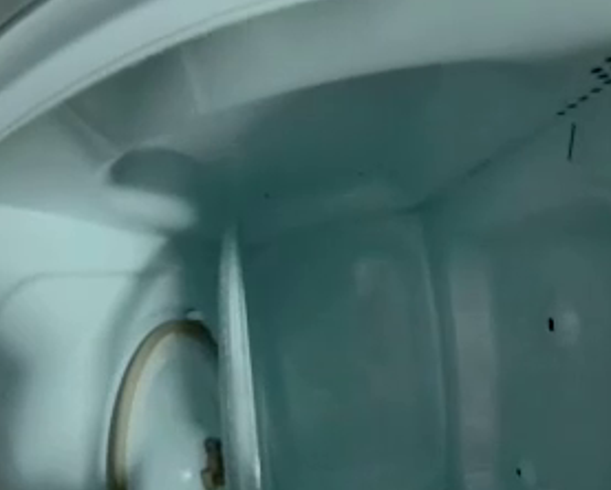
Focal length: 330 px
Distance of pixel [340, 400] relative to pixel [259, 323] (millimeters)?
Roughly 100 mm.
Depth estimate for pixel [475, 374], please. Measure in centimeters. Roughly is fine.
It's roughly 23 cm from the lens.
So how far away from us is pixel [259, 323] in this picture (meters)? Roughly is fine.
About 0.28 m.
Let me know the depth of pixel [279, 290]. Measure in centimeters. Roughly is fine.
It's about 29 cm away.
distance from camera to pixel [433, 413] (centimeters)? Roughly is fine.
The depth is 26 cm.
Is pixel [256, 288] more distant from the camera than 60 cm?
No
